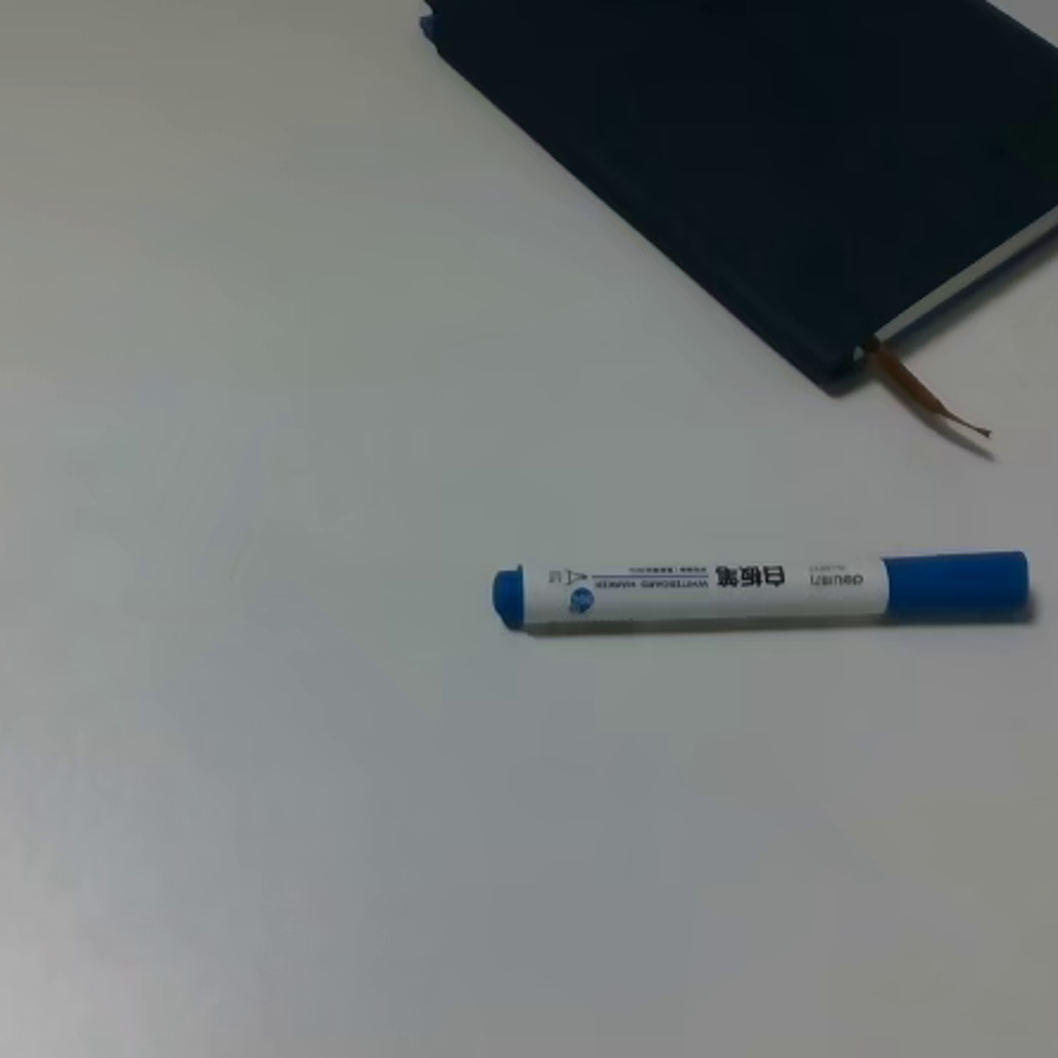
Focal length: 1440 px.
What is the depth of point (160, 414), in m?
0.432
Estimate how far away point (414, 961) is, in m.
0.340
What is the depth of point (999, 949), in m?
0.111
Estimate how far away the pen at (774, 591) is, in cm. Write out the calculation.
Actual span ≈ 14.2 cm
Edge pixels: (493, 600), (1027, 583)
Apparent span = √((1027 − 493)² + (600 − 583)²) = 534 px
Depth = focal length × actual span / apparent span = 1440 × 14.2 / 534 = 38.3 cm
